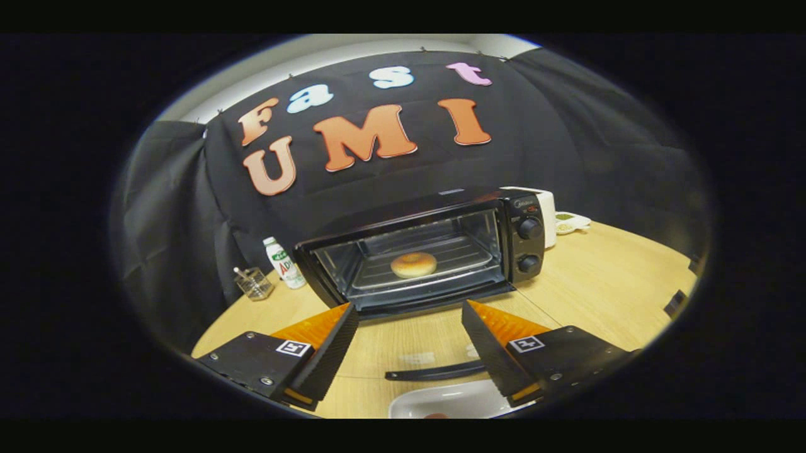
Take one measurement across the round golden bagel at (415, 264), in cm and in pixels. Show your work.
Actual size ≈ 7.8 cm
Opposite edges: (391, 269), (436, 260)
Size in pixels = √((436 - 391)² + (269 - 260)²) = 46 px
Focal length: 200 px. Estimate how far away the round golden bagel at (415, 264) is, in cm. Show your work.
Depth = focal length · actual size / size in pixels = 200 · 7.8 / 46 = 33.9 cm
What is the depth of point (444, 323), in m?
0.284
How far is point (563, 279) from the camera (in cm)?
28.7
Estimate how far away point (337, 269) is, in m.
0.326
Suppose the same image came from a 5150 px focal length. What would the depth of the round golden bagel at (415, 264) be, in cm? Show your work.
Depth = focal length · actual size / size in pixels = 5150 · 7.8 / 46 = 873.3 cm
